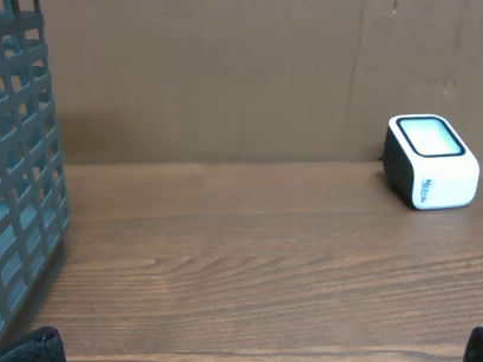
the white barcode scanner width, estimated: 11.9 cm.
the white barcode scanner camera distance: 46.0 cm.
